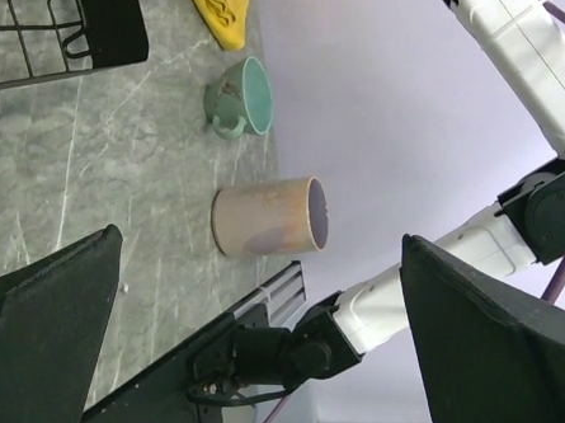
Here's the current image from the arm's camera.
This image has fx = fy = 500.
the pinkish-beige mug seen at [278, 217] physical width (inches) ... 3.1
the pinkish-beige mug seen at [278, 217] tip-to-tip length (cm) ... 13.5
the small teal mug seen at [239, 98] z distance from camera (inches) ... 21.5
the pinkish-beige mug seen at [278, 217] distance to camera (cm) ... 53.8
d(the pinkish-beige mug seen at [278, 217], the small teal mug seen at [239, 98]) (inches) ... 5.4
